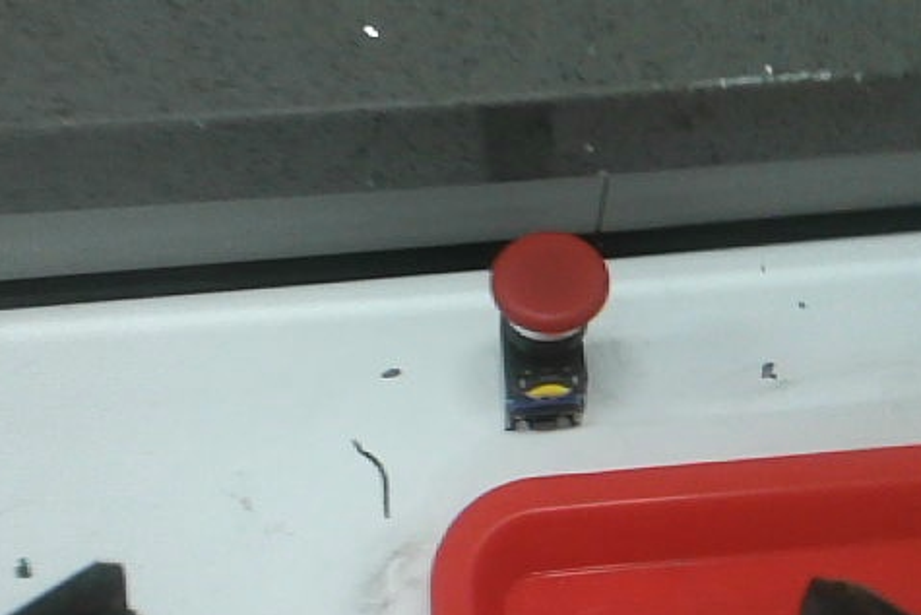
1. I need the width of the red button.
3.7 cm
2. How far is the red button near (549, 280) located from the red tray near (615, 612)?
11.4 cm
